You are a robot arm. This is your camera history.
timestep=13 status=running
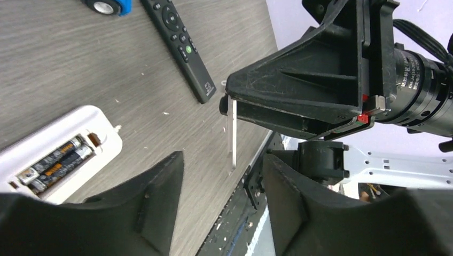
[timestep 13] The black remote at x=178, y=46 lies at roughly 27.8 cm from the camera.
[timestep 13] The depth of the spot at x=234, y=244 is 37.2 cm.
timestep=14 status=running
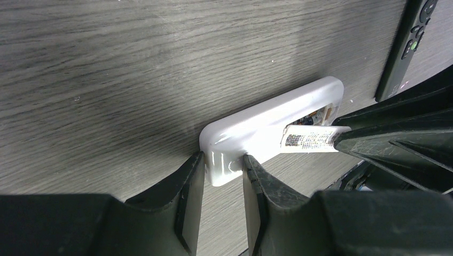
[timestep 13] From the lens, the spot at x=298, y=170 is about 43.1 cm away.
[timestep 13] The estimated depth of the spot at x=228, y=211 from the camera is 36.6 cm.
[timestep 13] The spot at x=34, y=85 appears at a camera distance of 16.7 cm.
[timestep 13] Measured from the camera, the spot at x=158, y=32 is 27.1 cm away.
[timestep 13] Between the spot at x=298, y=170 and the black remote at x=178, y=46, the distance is 30.4 cm.
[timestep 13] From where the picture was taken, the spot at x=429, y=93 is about 16.4 cm away.
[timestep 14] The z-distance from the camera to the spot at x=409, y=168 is 17.0 cm.
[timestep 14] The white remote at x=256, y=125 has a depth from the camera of 14.7 cm.
